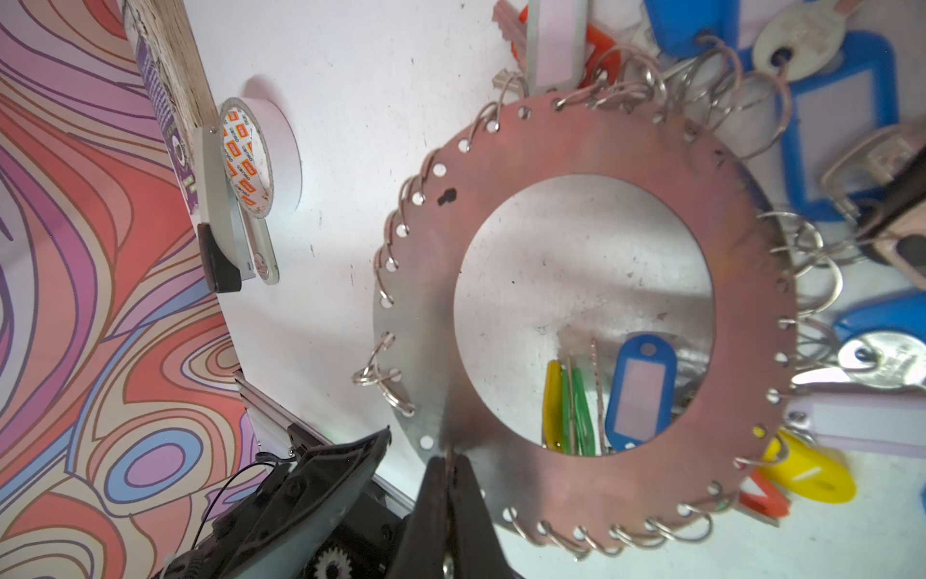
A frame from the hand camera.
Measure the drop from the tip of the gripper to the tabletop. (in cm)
10.0
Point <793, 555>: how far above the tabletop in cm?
0.0
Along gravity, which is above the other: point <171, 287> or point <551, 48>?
point <171, 287>
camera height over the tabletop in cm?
15.2
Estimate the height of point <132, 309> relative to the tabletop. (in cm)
9.3
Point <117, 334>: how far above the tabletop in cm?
11.9
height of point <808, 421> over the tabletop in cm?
0.0
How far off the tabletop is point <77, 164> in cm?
8.7
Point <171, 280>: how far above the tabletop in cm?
3.7
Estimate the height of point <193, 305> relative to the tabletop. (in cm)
2.2
